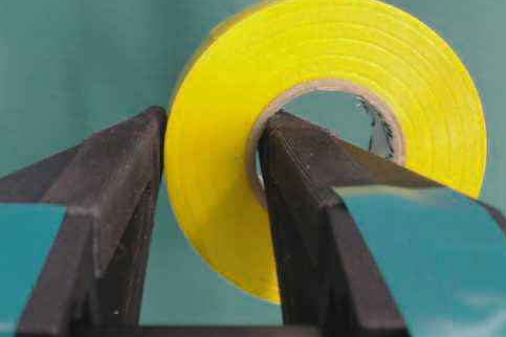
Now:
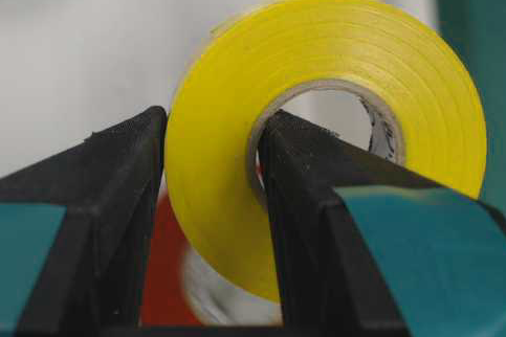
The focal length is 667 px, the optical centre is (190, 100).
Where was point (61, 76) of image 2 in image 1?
out of view
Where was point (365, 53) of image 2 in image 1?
moved
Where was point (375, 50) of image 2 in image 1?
moved
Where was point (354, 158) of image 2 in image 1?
on the gripper
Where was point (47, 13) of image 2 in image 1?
out of view
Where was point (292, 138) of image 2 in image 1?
on the gripper
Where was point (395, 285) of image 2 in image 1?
on the gripper
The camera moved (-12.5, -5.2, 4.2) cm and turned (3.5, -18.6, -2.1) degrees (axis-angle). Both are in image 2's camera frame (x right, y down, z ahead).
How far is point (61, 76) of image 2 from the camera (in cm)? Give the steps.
Same point in image 1: out of view, so can't triangulate
Estimated depth ≈ 26.2 cm
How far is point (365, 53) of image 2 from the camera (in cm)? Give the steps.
Same point in image 1: it moved, so can't triangulate
Estimated depth ≈ 12.7 cm
